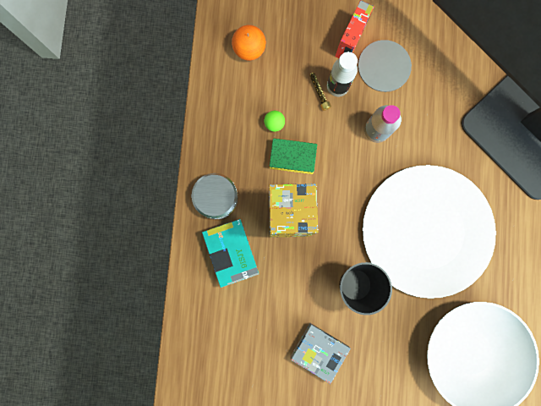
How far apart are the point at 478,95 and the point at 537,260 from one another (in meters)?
0.338

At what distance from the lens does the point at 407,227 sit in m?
0.949

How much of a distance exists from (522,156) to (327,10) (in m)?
0.478

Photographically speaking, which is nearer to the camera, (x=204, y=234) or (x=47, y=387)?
(x=204, y=234)

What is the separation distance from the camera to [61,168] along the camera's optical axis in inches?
75.55

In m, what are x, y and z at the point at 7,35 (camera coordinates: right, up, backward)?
(-1.046, 0.663, -1.972)

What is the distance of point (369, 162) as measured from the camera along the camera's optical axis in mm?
965

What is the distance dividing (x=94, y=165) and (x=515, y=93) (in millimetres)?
1502

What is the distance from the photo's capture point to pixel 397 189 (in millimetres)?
948

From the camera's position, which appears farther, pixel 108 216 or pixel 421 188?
pixel 108 216

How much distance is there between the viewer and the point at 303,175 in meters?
0.962

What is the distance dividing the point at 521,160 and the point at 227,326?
2.121ft

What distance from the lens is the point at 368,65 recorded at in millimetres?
980

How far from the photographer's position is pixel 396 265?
3.070ft

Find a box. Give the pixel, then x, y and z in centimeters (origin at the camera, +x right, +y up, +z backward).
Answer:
(230, 253), at (-7.4, -9.3, -91.4)

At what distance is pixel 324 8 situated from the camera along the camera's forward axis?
0.996 meters

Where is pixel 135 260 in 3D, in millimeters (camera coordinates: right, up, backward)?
(-512, -217, -1885)

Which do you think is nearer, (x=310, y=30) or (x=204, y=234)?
(x=204, y=234)

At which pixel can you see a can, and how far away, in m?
[215, 195], 0.922 m
